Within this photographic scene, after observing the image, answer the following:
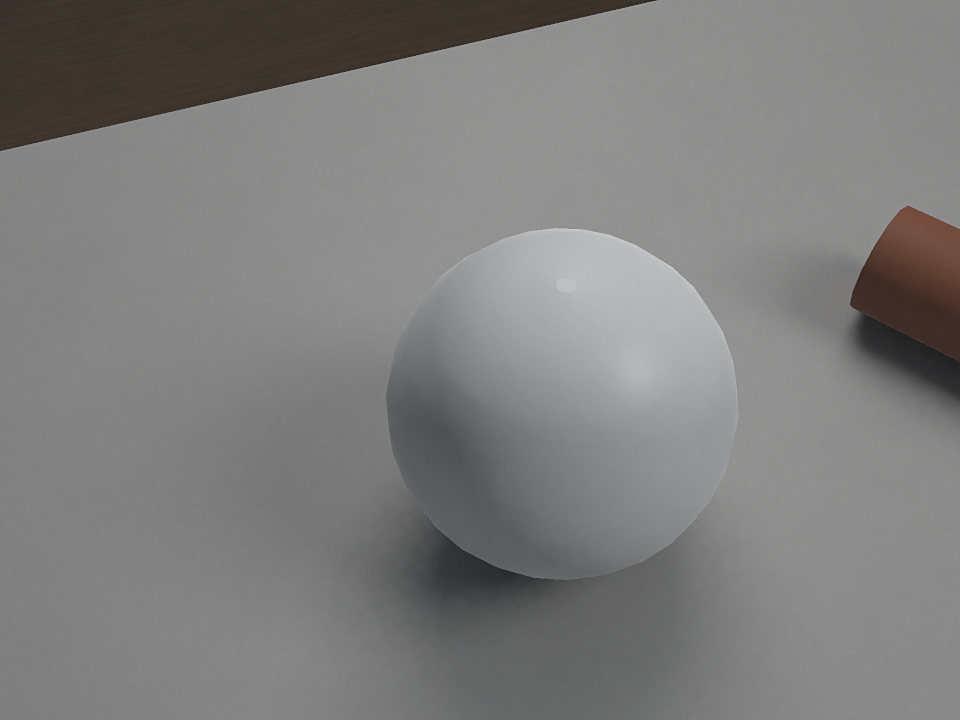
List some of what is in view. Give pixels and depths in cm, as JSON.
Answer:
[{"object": "ball", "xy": [562, 404], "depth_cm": 17.3}]

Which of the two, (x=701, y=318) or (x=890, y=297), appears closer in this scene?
(x=701, y=318)

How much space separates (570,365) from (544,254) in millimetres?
22

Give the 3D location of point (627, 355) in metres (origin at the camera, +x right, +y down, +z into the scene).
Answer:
(0.023, -0.001, 0.175)

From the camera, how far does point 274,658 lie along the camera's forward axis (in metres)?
0.208

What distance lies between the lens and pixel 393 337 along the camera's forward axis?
0.256 meters

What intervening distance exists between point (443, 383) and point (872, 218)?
0.471 feet

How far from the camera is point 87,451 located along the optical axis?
0.238 meters

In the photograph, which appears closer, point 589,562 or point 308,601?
point 589,562

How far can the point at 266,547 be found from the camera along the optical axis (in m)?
0.223

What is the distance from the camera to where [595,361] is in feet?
0.571

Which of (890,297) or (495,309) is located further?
(890,297)

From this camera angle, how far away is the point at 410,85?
31.3cm

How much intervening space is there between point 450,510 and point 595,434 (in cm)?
2.9

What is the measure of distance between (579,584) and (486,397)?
5.7 cm

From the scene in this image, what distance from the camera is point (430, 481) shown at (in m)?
0.187

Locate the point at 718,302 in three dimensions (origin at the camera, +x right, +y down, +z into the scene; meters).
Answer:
(0.054, -0.013, 0.260)

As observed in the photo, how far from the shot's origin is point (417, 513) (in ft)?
0.744
